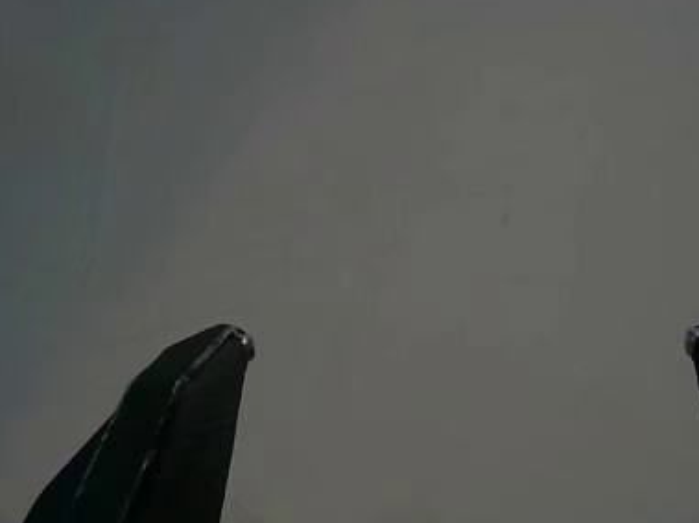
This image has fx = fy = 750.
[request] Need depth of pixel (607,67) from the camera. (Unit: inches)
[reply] Close to 19.4 inches.
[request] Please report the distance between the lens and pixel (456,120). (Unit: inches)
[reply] Pixel (456,120) sits about 19.4 inches away.
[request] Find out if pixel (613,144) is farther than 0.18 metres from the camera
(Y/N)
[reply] Y
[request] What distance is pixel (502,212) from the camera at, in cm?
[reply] Looks like 44.2 centimetres.
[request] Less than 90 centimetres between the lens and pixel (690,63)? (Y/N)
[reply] Y
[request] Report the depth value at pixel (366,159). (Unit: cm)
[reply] Pixel (366,159) sits about 49.5 centimetres away.
